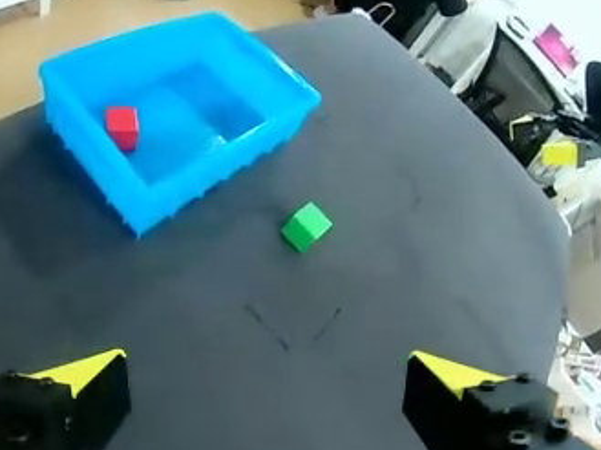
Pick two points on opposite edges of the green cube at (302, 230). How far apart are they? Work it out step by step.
True size ≈ 4.2 cm
Edge pixels: (289, 243), (323, 212)
Size in pixels = sqrt((323 - 289)^2 + (243 - 212)^2) = 46 px
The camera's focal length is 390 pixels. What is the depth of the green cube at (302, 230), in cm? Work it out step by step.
Distance = focal length * true size / size in pixels = 390 * 4.2 / 46 = 35.6 cm
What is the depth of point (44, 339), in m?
0.232
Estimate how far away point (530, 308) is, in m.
0.464
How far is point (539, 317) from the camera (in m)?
0.463
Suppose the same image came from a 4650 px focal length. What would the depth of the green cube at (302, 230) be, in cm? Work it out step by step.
Distance = focal length * true size / size in pixels = 4650 * 4.2 / 46 = 424.6 cm
